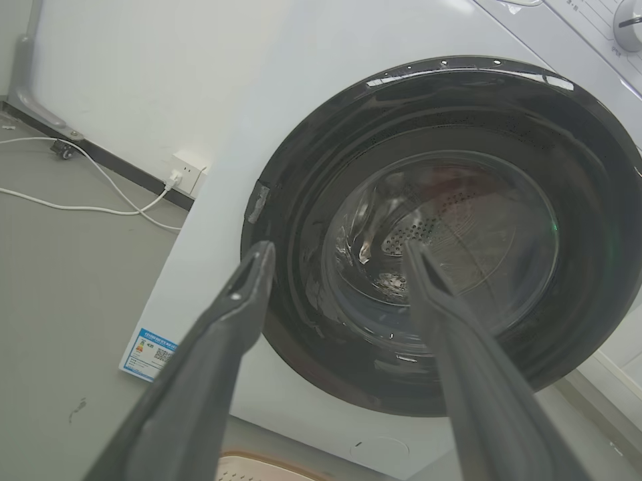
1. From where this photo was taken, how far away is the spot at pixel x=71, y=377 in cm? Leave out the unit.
56.8
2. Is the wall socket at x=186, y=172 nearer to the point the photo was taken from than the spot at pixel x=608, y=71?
Nope
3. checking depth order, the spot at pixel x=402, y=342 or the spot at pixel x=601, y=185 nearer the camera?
spot at pixel x=601, y=185
